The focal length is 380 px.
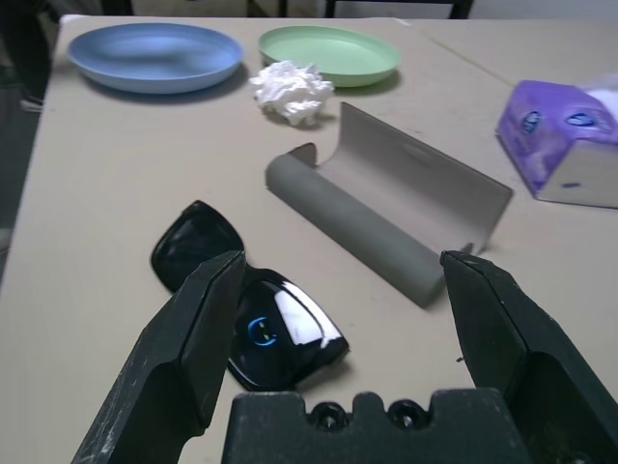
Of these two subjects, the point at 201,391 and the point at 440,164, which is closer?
the point at 201,391

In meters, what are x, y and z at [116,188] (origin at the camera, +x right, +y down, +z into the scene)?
(-0.136, -0.030, 0.274)

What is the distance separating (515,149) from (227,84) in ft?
1.021

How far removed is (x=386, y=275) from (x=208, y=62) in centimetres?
36.7

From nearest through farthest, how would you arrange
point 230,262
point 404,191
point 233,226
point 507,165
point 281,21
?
point 230,262 < point 233,226 < point 404,191 < point 507,165 < point 281,21

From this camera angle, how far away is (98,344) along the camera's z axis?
0.608ft

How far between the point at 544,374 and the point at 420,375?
0.422ft

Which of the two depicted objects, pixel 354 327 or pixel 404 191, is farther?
pixel 404 191

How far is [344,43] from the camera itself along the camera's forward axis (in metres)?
0.568

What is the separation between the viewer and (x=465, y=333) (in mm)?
104

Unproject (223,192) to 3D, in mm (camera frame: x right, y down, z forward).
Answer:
(-61, -28, 286)

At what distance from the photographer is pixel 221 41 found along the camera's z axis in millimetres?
501

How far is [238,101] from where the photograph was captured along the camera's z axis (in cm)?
40.6

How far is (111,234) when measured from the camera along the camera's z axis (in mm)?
241

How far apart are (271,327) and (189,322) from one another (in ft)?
0.369

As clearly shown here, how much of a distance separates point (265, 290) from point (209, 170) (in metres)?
0.140

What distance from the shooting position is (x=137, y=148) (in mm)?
316

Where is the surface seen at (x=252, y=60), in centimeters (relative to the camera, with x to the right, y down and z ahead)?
(-6.8, -22.2, 49.6)

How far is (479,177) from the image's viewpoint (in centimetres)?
25.7

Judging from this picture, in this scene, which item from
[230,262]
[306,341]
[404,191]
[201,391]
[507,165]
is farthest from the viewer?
[507,165]

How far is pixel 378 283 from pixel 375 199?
8.6 cm

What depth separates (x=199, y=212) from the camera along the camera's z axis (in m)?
0.244

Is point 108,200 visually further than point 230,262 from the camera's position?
Yes
